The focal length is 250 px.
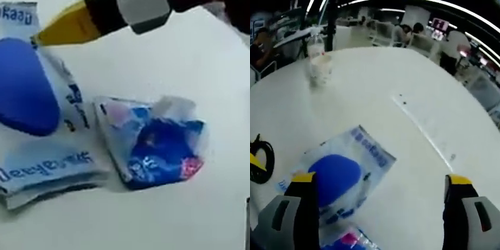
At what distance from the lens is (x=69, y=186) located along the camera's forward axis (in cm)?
19.9

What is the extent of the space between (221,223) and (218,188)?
0.055 meters

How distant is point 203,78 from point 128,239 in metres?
0.430

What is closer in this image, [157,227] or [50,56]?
[157,227]

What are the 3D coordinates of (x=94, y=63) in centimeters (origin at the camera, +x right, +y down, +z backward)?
(-3.9, -7.9, -31.4)

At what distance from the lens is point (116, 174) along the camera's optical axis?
0.783 feet

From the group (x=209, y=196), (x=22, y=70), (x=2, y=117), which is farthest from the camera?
(x=209, y=196)

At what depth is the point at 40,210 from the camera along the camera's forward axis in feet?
0.564

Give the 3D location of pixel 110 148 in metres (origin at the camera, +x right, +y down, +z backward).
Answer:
(-0.014, 0.023, -0.244)

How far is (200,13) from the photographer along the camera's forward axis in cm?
110.6

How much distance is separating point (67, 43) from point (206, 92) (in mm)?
402

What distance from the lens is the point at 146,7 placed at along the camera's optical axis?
156mm

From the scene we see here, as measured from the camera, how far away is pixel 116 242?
0.197 meters

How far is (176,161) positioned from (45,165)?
16.4cm

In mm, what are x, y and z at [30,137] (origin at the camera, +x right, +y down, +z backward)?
(-78, 11, -197)

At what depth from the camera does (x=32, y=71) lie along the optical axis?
22.8 cm

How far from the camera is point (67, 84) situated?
25.5 cm

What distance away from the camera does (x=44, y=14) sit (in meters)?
0.306

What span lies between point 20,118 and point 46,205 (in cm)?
7.2

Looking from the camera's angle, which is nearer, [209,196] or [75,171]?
[75,171]

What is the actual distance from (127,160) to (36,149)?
83 millimetres

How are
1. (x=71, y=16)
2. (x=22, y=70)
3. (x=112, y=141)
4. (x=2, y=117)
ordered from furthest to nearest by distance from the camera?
(x=112, y=141) → (x=22, y=70) → (x=2, y=117) → (x=71, y=16)

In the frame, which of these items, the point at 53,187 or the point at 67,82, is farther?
the point at 67,82
